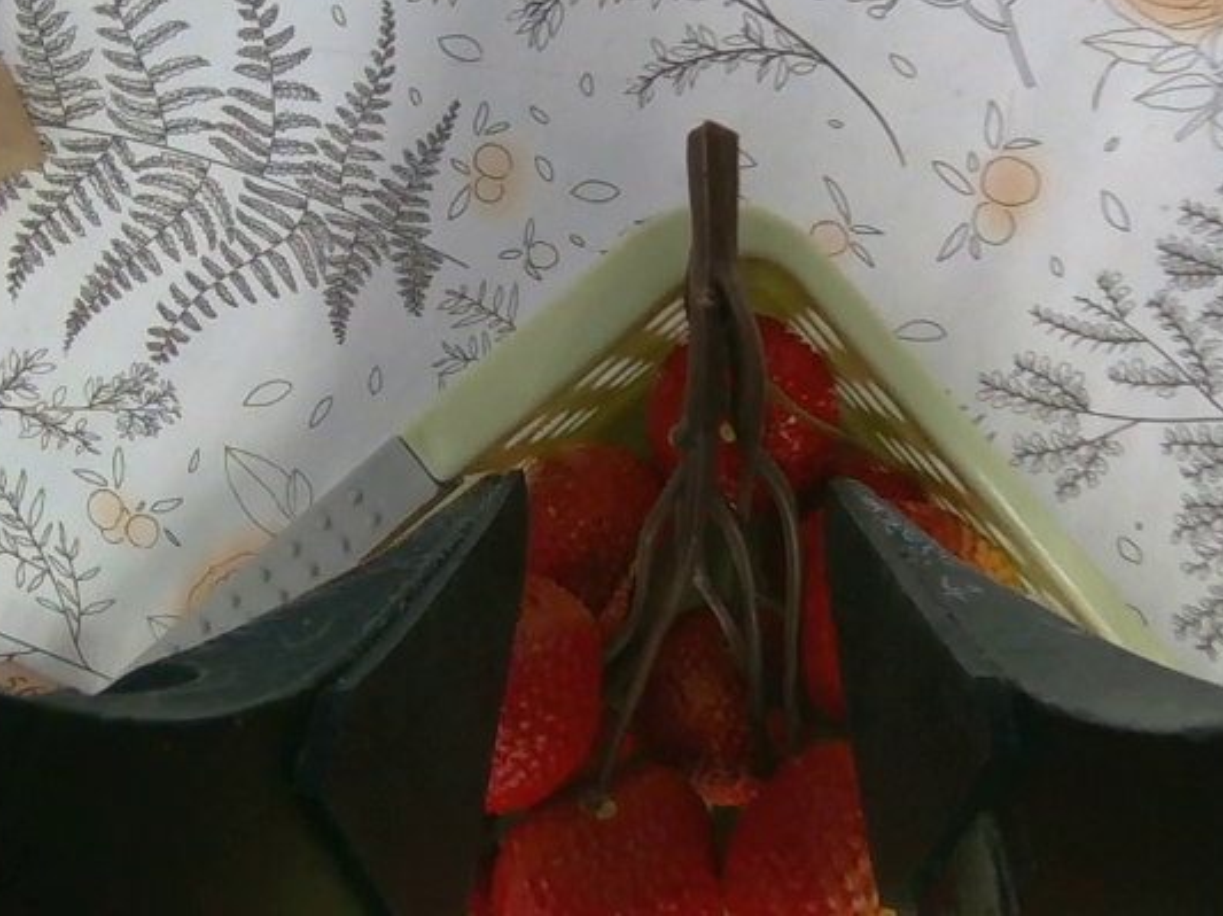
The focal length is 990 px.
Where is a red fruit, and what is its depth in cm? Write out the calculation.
Position in the image: (549, 715)
Opposite edges: (535, 802), (572, 597)
Size in pixels = √((572 − 535)² + (802 − 597)²) = 208 px
Actual size ≈ 3.1 cm
Distance = focal length × actual size ÷ size in pixels = 990 × 3.1 ÷ 208 = 14.8 cm
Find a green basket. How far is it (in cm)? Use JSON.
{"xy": [549, 389], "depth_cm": 14.6}
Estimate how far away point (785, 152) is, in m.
0.22
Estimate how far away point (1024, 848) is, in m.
0.06
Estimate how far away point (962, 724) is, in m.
0.07
